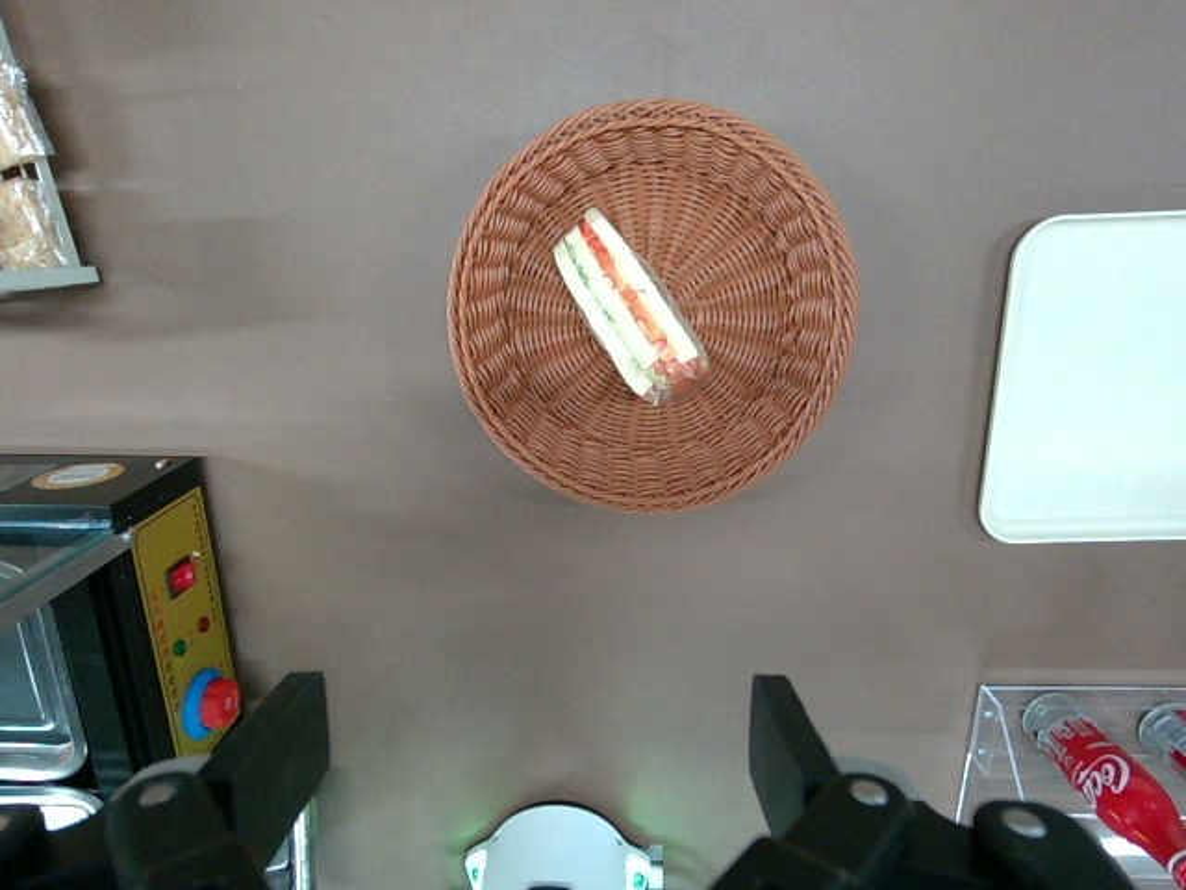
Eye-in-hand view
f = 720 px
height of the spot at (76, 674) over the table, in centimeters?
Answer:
~12.9 cm
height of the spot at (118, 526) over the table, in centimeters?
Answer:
~11.6 cm
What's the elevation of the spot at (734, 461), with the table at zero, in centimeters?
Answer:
~3.9 cm
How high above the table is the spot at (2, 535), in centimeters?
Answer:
~12.6 cm
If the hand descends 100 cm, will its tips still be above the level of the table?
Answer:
No
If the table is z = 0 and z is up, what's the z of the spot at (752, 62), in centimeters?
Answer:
~0.0 cm
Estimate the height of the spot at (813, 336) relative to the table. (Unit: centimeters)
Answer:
~3.6 cm
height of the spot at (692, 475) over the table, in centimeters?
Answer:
~3.6 cm
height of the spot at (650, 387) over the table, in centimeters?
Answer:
~13.1 cm
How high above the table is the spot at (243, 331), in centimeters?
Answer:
~0.0 cm
